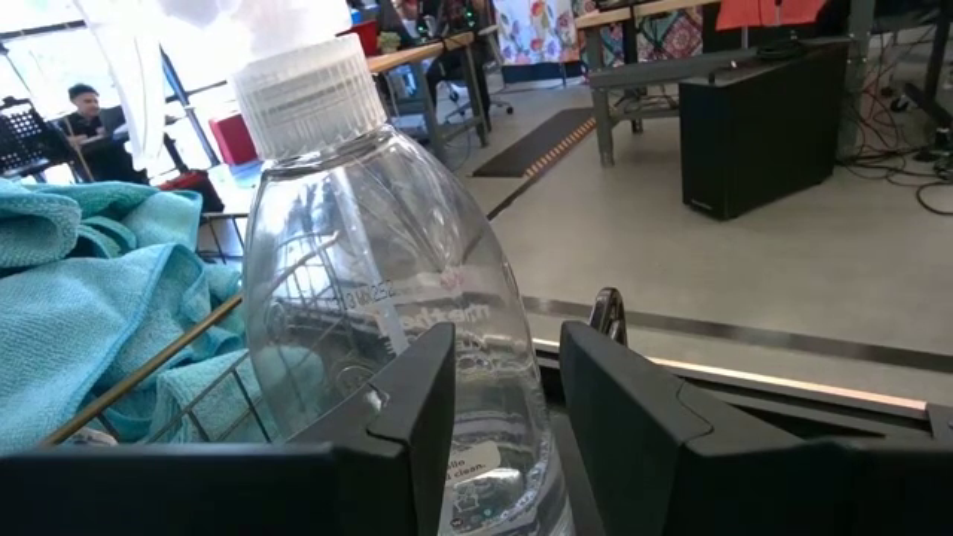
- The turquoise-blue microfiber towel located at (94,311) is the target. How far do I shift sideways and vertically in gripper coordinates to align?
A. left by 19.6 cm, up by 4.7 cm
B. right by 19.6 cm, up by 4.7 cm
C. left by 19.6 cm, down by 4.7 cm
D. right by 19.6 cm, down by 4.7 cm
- C. left by 19.6 cm, down by 4.7 cm
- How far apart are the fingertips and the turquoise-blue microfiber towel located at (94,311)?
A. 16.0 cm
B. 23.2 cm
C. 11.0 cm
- B. 23.2 cm
